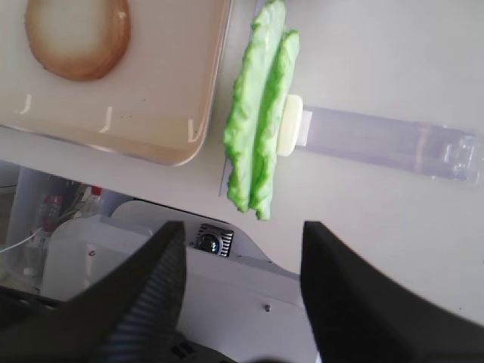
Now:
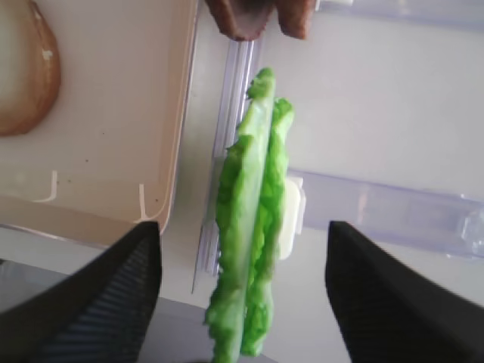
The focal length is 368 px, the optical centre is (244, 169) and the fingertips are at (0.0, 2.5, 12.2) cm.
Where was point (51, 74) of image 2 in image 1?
[124, 29]
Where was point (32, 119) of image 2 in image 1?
[107, 64]
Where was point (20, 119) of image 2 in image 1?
[98, 63]
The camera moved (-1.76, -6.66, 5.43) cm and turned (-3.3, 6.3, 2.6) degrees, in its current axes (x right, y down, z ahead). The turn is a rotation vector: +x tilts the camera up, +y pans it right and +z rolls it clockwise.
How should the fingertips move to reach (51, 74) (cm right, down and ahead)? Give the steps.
Same point in image 1: (124, 29)
Lens distortion: small
Corrected for the turn = (124, 29) rotated by (3.3, -6.3, -2.6) degrees = (66, 4)
Shift in y = 4 − 74 = -70 px
Pixels from centre = 4 − 169 = -165 px
Depth = (focal length × move down − pixels from centre × move ahead) / shift = (368 × (-6.66) − (-165) × 5.43) / (-70) = (-2450.88 − (-895.95)) / (-70) = -1554.93 / (-70) = 22.2 cm
Right of the camera ≈ -11.5 cm
Down from the camera ≈ -5.7 cm
Offset = (right, down, depth) − fingertips = (-11.5, -5.7, 22.2) − (0.0, 2.5, 12.2) = (-11.5, -8.2, 10.0) cm
Is that point where the fingertips would close? no
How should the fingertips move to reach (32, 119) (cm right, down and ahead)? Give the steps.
Same point in image 1: (107, 64)
Lens distortion: small
Corrected for the turn = (107, 64) rotated by (3.3, -6.3, -2.6) degrees = (50, 42)
Shift in y = 42 − 119 = -77 px
Pixels from centre = 42 − 169 = -127 px
Depth = (focal length × move down − pixels from centre × move ahead) / shift = (368 × (-6.66) − (-127) × 5.43) / (-77) = (-2450.88 − (-689.61)) / (-77) = -1761.27 / (-77) = 22.9 cm
Right of the camera ≈ -13.0 cm
Down from the camera ≈ -3.1 cm
Offset = (right, down, depth) − fingertips = (-13.0, -3.1, 22.9) − (0.0, 2.5, 12.2) = (-13.0, -5.6, 10.7) cm
Is that point where the fingertips would close? no
